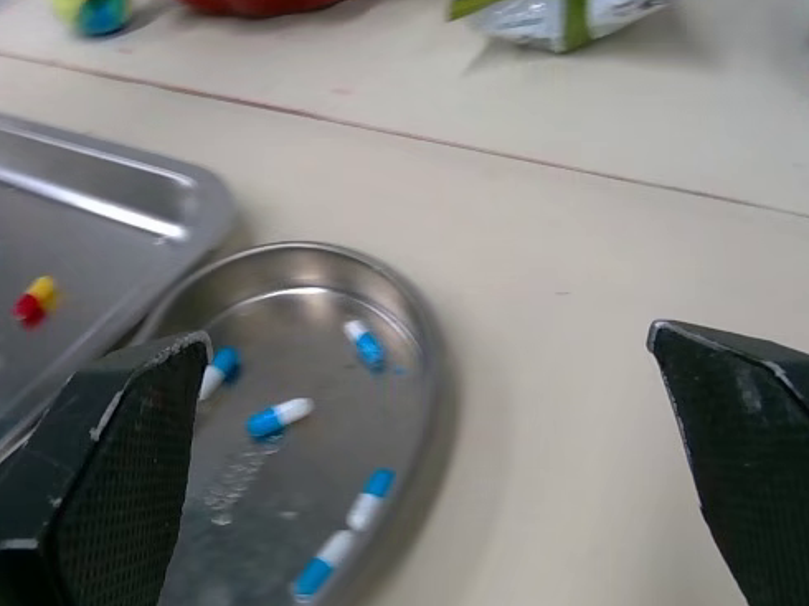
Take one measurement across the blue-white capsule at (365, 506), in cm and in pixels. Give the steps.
Physical size: about 2.0 cm
Endpoints: (353, 528), (387, 469)
Apparent size = sqrt((387 - 353)^2 + (528 - 469)^2) = 68 px
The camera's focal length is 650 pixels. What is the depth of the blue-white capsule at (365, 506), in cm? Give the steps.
Distance = focal length * physical size / apparent size = 650 * 2.0 / 68 = 19.1 cm
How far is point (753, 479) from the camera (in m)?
0.076
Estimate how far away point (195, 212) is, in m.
0.287
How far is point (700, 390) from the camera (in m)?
0.089
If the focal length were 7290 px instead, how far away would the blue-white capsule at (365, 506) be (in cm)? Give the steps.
Distance = focal length * physical size / apparent size = 7290 * 2.0 / 68 = 214.4 cm
